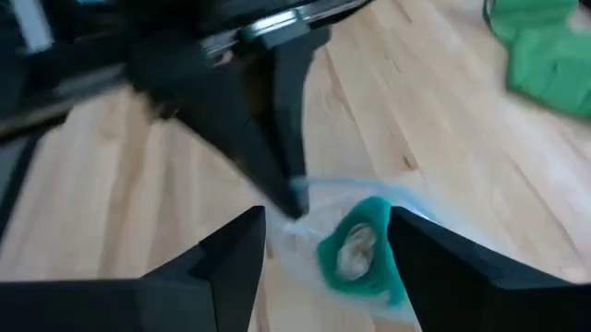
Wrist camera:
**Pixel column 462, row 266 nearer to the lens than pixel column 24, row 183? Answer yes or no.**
yes

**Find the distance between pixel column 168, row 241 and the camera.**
~10.5 inches

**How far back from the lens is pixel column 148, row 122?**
~13.5 inches

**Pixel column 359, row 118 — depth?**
~12.9 inches

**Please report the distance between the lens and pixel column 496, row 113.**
~12.6 inches

